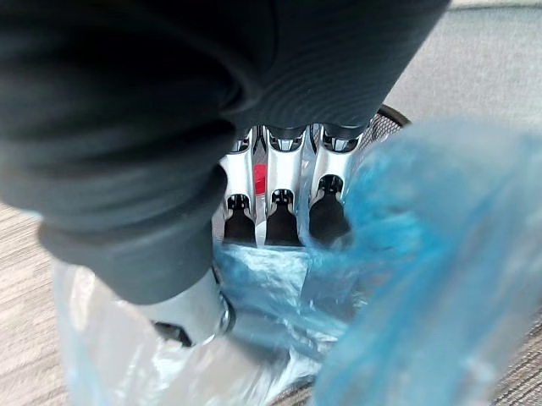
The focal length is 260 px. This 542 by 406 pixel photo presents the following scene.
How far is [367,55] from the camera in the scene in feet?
0.21

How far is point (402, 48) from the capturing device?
6.5 cm

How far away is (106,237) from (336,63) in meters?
0.07

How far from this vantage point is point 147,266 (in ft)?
0.22

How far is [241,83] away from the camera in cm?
5.9

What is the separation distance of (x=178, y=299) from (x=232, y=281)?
3.6 centimetres

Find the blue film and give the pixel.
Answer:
[423, 254]

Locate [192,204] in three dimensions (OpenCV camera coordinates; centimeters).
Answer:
(-1.7, -0.2, 6.2)

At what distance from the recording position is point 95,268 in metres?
0.07

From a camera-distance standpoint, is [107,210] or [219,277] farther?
[219,277]

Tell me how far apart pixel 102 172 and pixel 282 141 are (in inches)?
3.41

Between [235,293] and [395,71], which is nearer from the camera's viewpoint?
[395,71]

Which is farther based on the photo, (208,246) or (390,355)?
(390,355)

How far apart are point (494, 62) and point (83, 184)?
0.22 meters

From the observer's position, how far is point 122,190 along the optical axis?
50 mm

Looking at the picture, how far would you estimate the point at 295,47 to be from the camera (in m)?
0.06

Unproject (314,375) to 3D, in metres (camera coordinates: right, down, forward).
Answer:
(0.027, 0.084, 0.133)

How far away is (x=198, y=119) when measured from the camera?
0.06 metres
